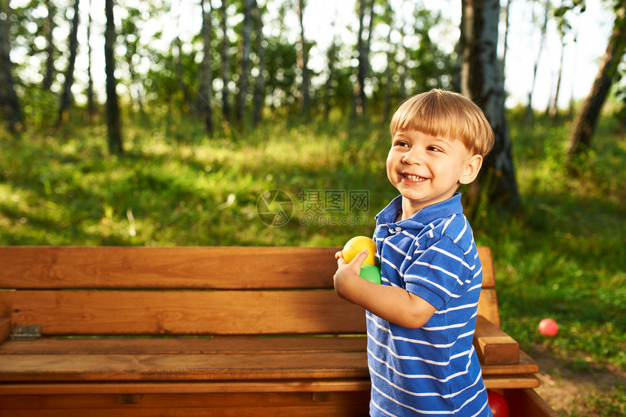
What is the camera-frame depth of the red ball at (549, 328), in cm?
337.1
